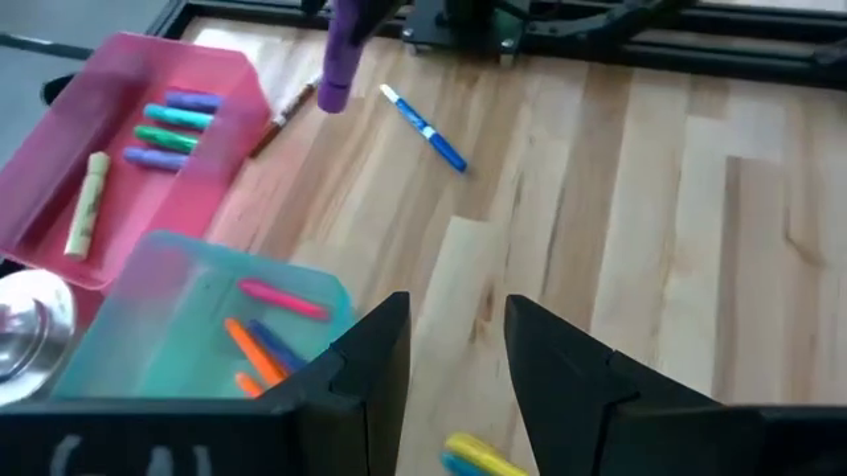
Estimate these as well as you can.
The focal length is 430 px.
Give the along-axis distance from the fingertip plane to the brown pen near (286, 107).
(A) 0.253 meters
(B) 0.569 meters
(C) 0.853 meters
(D) 0.379 meters
D
How far left/right must the TCP travel to sit in line with the brown pen near (286, 107)?
(A) left by 0.161 meters
(B) right by 0.161 meters
A
What's the end-effector-frame vertical offset between the gripper's line and the brown pen near (286, 107)?
(A) up by 0.034 meters
(B) down by 0.034 meters
A
